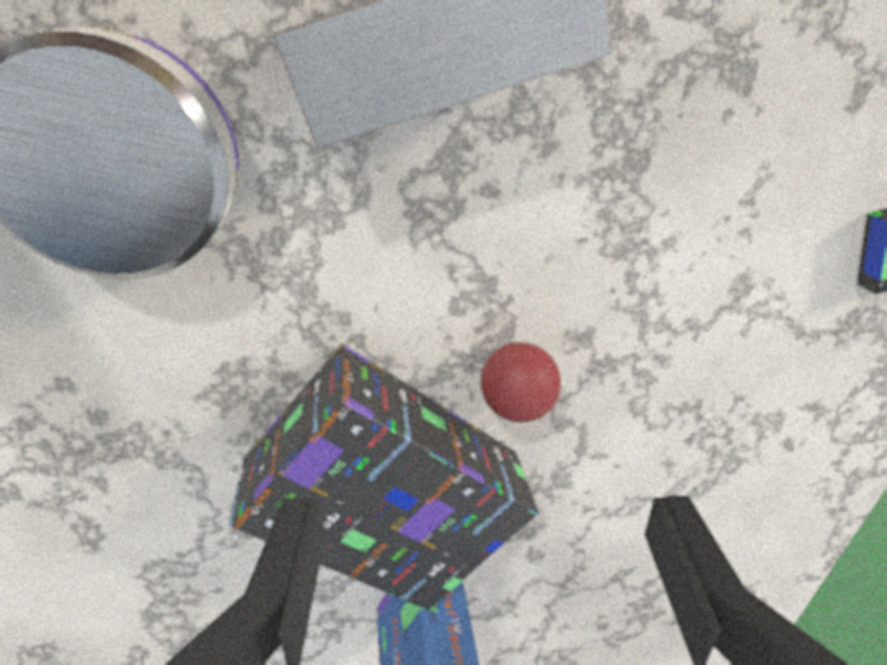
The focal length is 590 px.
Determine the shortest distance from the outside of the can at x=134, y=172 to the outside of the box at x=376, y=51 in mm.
32 mm

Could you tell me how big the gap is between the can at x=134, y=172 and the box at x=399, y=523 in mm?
78 mm

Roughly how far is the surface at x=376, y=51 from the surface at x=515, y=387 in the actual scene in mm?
152 mm

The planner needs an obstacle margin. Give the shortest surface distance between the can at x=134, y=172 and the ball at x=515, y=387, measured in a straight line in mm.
134 mm

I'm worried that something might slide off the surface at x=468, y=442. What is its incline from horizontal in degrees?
90°

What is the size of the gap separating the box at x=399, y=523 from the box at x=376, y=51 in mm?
102 mm

